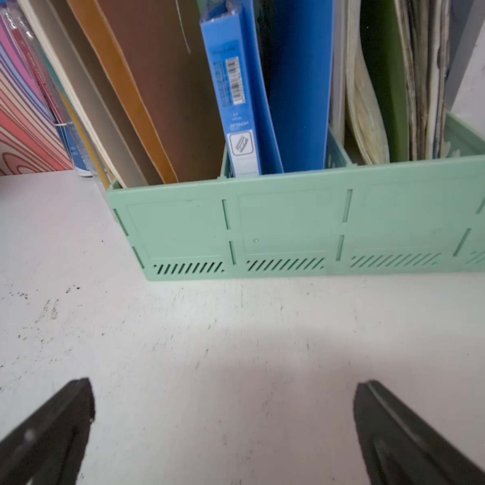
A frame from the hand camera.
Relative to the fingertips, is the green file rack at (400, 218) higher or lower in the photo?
higher
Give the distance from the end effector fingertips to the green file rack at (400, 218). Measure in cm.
approx 16.5cm
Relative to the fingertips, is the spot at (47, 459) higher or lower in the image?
lower
